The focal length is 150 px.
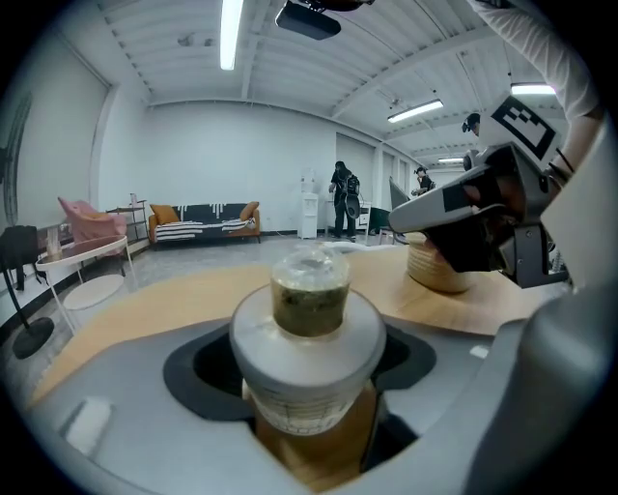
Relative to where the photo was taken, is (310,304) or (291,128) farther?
(291,128)

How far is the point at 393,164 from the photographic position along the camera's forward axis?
4210 millimetres

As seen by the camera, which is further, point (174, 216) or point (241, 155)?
point (241, 155)

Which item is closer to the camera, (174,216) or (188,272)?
(188,272)

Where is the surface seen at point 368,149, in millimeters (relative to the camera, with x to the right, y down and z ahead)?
(1815, -2887, 3704)

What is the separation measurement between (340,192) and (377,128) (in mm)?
2497

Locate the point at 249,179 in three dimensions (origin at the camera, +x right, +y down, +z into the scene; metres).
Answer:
(-1.110, -1.284, 2.555)

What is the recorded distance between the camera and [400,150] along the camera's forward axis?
3.844 meters

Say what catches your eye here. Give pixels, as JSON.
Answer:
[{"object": "container", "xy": [309, 348]}]

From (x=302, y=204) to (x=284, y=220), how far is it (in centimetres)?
65.1

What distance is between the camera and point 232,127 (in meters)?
2.131

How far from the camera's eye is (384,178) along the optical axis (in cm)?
417.9

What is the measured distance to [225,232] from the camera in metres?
1.979

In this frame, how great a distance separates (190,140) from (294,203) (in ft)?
7.855

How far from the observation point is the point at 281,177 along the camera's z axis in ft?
9.200

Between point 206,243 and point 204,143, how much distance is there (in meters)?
1.841

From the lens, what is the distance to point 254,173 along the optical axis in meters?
2.569

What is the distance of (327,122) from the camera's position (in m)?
2.873
